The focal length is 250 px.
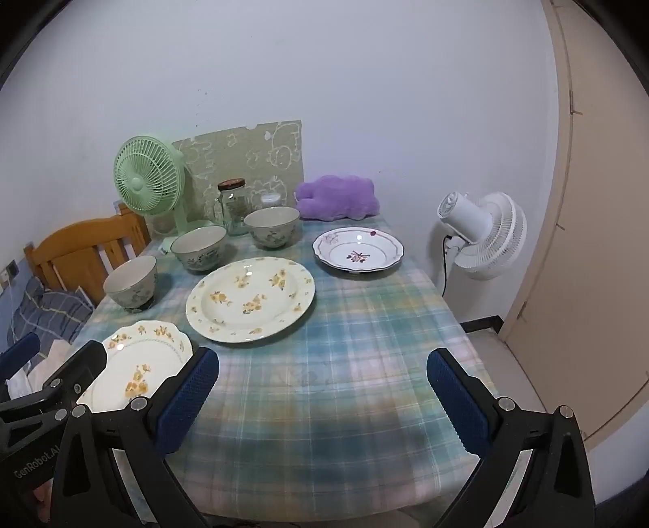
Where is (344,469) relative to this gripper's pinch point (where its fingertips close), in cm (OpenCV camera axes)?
(2.0, 14.5, 5.8)

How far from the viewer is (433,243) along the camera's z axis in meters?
0.849

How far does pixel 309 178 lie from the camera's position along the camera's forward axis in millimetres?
689

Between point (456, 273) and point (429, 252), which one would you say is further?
point (456, 273)

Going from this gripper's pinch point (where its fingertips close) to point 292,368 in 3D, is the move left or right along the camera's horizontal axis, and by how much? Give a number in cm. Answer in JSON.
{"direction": "left", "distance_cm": 3.9}

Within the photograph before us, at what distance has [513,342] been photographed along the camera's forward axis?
1026mm

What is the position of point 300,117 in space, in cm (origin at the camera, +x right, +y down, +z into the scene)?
(-6.1, -44.0, 58.3)

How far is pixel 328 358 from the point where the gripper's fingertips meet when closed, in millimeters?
187

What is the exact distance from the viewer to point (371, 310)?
37.3cm

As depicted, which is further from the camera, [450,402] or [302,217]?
[302,217]

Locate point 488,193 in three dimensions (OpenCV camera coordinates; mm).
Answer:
(616, -316, 740)

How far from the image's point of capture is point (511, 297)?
42.45 inches

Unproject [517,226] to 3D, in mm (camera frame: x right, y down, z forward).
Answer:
(522, -139, 509)

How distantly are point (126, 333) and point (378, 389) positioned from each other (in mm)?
376

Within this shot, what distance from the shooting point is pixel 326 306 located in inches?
15.18

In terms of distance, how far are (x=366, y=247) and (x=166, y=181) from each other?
47.2 centimetres

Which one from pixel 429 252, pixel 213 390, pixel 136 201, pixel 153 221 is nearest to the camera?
pixel 213 390

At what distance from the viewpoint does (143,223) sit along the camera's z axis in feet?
2.219

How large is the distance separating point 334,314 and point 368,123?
559mm

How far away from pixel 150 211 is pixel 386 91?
70.7cm

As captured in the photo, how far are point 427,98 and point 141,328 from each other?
88.8 centimetres

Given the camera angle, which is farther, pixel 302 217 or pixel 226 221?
pixel 302 217

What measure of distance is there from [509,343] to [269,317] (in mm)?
1344

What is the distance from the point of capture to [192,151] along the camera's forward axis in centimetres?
59.4

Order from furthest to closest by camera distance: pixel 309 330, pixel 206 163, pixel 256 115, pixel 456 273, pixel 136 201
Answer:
pixel 456 273 > pixel 206 163 > pixel 256 115 > pixel 136 201 > pixel 309 330

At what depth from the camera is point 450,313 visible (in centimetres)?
35.4

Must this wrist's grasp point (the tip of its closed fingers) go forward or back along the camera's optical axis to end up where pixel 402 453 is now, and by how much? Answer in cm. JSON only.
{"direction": "forward", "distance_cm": 6.6}
